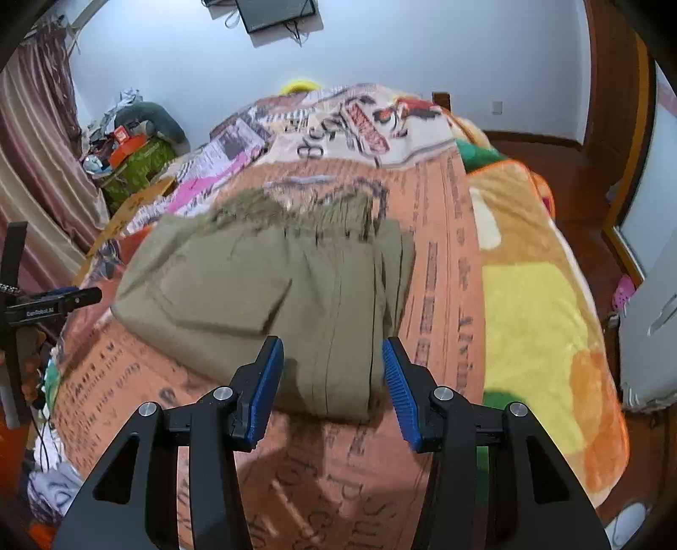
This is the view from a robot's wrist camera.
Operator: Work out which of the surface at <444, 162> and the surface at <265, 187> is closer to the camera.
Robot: the surface at <444, 162>
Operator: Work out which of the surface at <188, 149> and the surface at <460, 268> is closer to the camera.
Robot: the surface at <460, 268>
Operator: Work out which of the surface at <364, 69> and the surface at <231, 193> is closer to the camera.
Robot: the surface at <231, 193>
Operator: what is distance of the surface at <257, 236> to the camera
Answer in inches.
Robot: 7.9 inches
